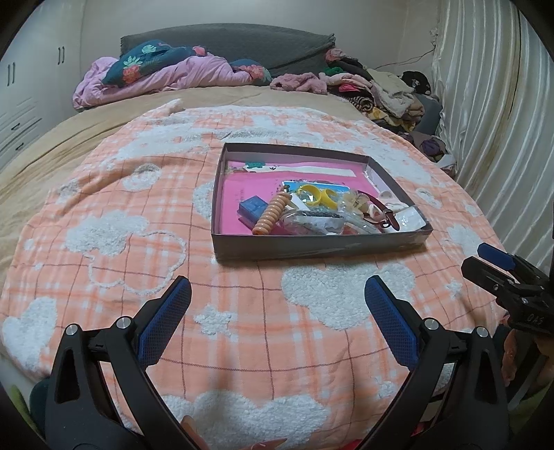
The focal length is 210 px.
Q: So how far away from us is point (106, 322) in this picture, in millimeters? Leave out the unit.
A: 143
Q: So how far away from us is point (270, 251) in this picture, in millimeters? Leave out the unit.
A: 220
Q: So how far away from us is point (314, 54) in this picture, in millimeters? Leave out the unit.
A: 1580
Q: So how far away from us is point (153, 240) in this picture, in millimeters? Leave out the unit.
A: 218
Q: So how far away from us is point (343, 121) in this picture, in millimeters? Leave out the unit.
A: 735
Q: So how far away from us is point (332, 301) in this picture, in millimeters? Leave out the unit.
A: 206
